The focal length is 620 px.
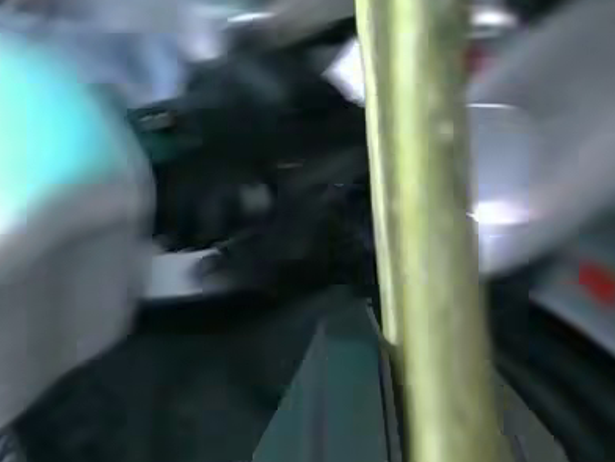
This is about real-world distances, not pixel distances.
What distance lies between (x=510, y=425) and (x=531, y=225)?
0.714 ft

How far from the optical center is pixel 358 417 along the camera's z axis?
0.07 meters

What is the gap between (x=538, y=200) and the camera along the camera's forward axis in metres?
0.27

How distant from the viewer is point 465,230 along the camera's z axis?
2.48 inches

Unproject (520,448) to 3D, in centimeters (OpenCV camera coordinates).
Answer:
(2.3, 2.3, 6.4)

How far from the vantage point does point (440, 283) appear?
0.06 meters

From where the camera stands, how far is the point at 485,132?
28.1 centimetres

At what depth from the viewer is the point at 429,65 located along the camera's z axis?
0.06 meters

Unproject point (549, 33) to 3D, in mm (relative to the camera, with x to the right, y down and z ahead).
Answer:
(121, -98, 310)

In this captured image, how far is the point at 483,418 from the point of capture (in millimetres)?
62

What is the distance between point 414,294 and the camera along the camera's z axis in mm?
65

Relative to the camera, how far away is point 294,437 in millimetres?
68

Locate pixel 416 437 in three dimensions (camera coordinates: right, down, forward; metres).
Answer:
(0.011, 0.021, 0.063)
